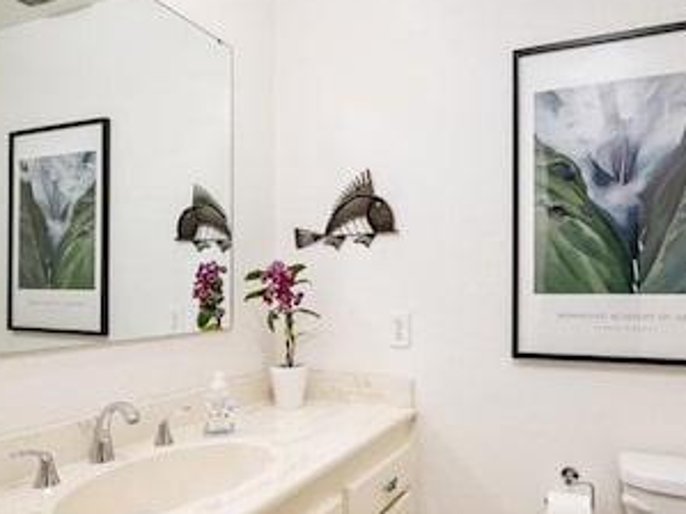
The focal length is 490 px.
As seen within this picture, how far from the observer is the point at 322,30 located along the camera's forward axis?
1847 mm

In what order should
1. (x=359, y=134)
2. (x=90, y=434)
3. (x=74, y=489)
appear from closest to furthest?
1. (x=74, y=489)
2. (x=90, y=434)
3. (x=359, y=134)

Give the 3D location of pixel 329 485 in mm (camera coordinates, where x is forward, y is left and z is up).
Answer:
(1137, 18, -544)

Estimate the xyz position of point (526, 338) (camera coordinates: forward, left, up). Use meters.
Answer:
(1.41, -0.57, -0.25)

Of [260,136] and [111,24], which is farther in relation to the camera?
[260,136]

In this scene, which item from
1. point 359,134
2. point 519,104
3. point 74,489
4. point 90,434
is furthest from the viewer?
point 359,134

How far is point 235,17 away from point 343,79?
0.39 meters

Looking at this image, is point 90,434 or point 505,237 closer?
point 90,434

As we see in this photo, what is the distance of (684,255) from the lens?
3.96 feet

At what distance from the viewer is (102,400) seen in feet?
4.22

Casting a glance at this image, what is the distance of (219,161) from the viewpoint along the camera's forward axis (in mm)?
1677

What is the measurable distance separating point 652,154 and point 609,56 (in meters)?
0.31

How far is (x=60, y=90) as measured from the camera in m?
1.29

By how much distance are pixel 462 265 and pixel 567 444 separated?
2.06 feet

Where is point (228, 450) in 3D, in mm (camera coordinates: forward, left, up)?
(1290, 277, -509)

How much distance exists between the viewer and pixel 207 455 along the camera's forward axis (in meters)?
1.28

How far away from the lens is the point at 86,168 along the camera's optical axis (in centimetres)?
132

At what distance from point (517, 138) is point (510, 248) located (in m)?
0.33

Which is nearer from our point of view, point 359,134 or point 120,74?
point 120,74

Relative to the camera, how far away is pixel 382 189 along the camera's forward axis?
1.69 m

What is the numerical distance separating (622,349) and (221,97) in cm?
146

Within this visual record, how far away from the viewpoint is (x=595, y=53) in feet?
4.48

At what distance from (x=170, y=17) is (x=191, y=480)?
1.27 metres
